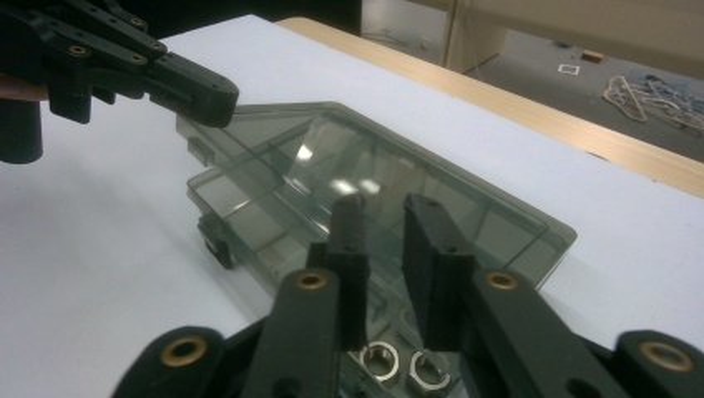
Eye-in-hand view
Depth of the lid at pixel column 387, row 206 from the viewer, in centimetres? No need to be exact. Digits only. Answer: 24
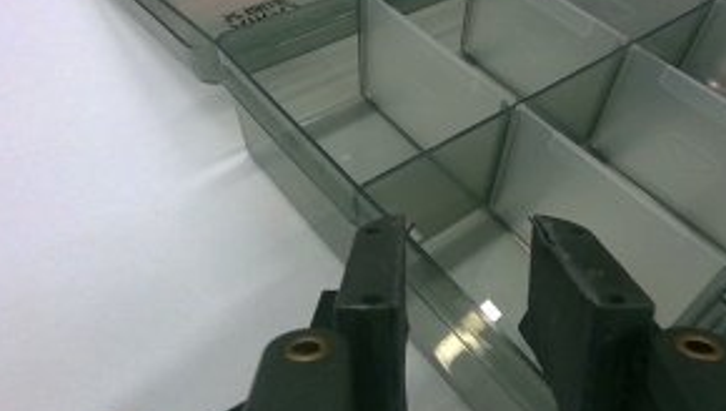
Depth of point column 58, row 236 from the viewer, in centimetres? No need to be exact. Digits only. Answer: 16
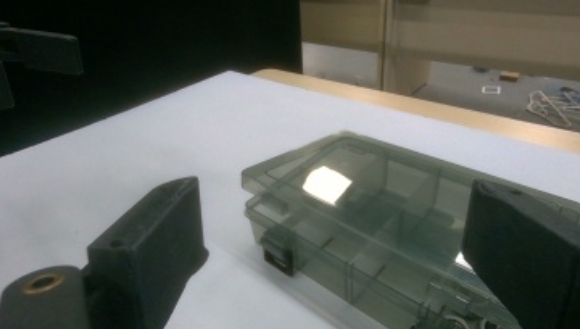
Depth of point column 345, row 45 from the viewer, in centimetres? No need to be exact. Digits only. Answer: 189
